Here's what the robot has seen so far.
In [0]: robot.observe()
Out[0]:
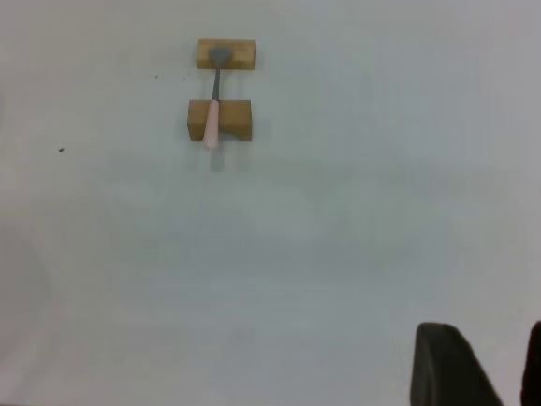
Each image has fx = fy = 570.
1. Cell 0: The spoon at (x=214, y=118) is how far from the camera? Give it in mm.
Approximately 542 mm.
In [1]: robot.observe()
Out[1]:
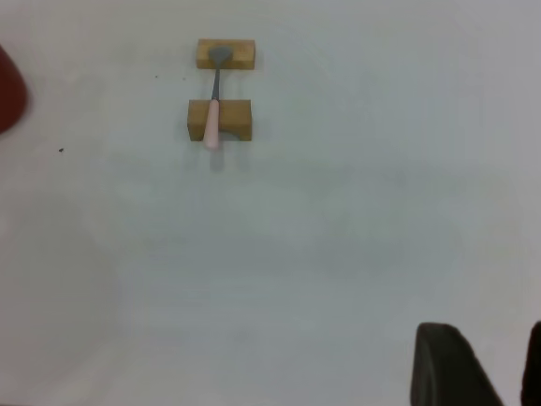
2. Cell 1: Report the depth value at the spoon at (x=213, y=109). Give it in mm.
548 mm, roughly.
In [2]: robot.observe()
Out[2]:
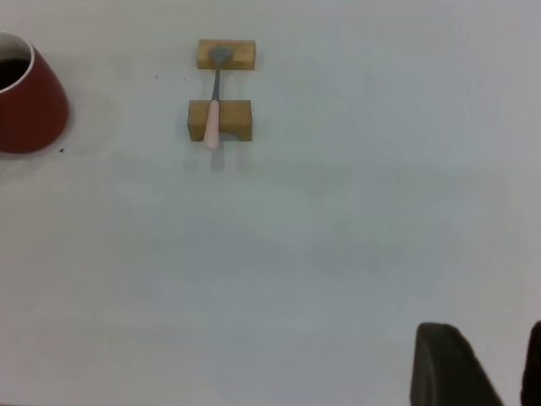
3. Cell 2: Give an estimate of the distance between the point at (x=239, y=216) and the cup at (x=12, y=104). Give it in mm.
Straight line: 218 mm.
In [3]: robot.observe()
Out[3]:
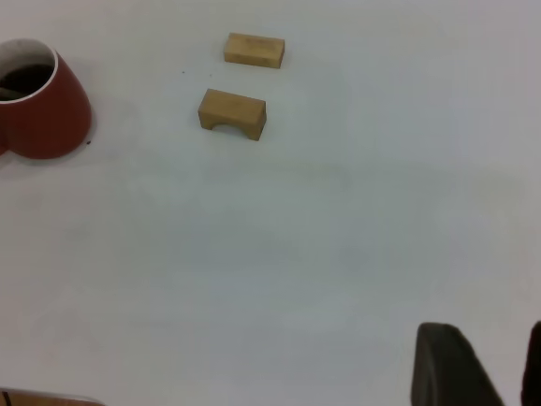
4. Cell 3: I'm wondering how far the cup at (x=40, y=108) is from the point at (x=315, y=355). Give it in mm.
I'd say 320 mm.
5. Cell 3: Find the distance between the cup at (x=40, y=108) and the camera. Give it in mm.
504 mm.
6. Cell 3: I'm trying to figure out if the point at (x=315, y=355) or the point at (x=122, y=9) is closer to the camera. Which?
The nearer one is the point at (x=315, y=355).
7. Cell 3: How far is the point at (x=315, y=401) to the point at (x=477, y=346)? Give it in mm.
Looks like 142 mm.
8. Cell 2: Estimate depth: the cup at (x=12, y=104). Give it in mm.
Estimated at 488 mm.
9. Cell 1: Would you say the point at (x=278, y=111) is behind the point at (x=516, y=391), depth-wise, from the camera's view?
Yes
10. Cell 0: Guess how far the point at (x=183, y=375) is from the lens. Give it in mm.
I'd say 456 mm.
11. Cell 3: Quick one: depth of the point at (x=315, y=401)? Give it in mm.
Close to 449 mm.
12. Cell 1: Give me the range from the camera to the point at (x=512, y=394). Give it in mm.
The point at (x=512, y=394) sits about 457 mm away.
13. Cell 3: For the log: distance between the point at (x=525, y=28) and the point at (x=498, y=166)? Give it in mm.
Just about 198 mm.
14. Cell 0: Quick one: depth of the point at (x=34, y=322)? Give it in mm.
Estimated at 474 mm.
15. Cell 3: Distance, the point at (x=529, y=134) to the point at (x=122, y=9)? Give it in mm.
464 mm or so.
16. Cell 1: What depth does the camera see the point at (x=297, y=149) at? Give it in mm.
567 mm or so.
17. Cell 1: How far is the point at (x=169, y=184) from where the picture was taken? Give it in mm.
The camera is 543 mm from the point at (x=169, y=184).
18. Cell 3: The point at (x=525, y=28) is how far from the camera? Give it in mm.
652 mm, roughly.
